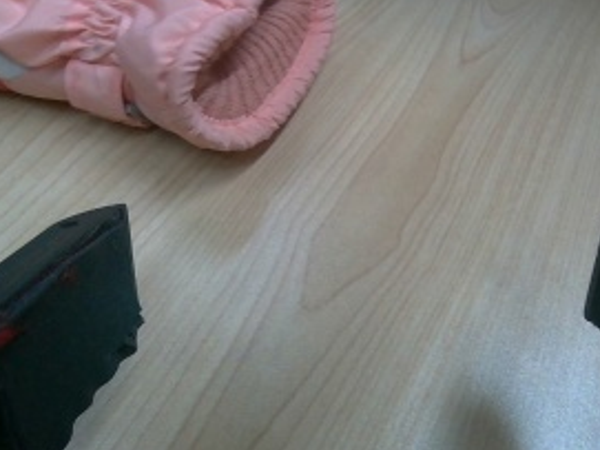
Let me know the depth of the spot at pixel [432, 271]. Answer in centimetres. Format: JSON -> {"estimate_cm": 13.4}
Let me know the depth of the spot at pixel [503, 187]. Answer in centimetres. Format: JSON -> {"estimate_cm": 15.3}
Let me know the depth of the spot at pixel [324, 331]. Answer in centimetres. Format: JSON -> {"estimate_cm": 12.3}
Let me know the depth of the spot at pixel [102, 96]. Answer in centimetres. Format: JSON -> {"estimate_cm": 15.2}
